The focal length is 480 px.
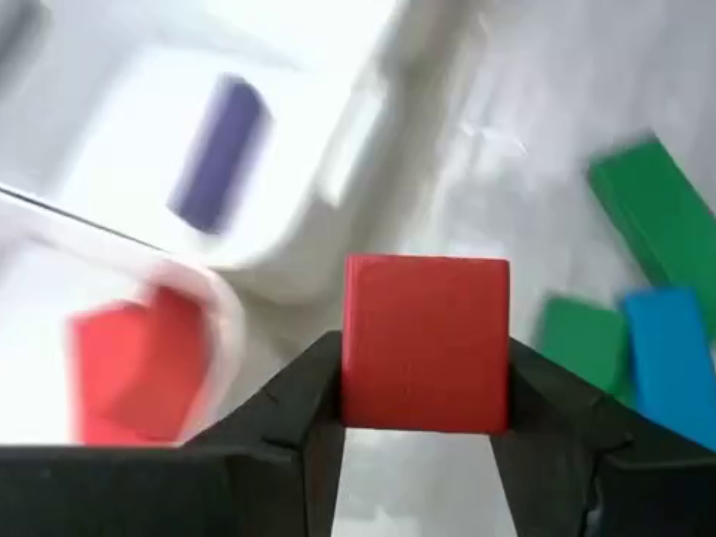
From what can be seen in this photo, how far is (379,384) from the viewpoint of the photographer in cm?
8.4

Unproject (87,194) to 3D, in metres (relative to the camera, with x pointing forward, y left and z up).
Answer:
(0.270, 0.153, 0.042)

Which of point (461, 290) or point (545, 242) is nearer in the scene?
point (461, 290)

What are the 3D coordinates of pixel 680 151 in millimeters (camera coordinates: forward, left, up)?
(222, -149, 54)

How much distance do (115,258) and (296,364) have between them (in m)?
0.155

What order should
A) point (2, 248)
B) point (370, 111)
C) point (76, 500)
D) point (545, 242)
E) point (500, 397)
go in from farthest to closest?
point (2, 248), point (545, 242), point (370, 111), point (500, 397), point (76, 500)

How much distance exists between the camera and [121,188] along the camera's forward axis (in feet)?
0.878

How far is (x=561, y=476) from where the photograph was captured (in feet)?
0.218

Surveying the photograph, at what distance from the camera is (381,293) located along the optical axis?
0.085m

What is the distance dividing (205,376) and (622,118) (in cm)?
22.6

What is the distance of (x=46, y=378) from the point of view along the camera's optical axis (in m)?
0.239

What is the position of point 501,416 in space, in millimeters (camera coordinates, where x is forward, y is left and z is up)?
(83, -25, -26)

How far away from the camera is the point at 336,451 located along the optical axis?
8.8 centimetres

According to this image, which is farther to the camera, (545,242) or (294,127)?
(294,127)

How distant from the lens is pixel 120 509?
3.6cm

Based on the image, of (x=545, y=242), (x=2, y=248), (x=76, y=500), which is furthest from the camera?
(x=2, y=248)

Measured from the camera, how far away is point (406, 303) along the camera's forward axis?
85 millimetres

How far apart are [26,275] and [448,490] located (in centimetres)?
24.3

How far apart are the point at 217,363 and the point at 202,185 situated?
86 millimetres

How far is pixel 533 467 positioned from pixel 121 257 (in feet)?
0.583

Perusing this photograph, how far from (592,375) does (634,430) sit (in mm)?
119

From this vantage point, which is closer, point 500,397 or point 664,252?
point 500,397

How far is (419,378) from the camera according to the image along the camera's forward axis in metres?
0.084
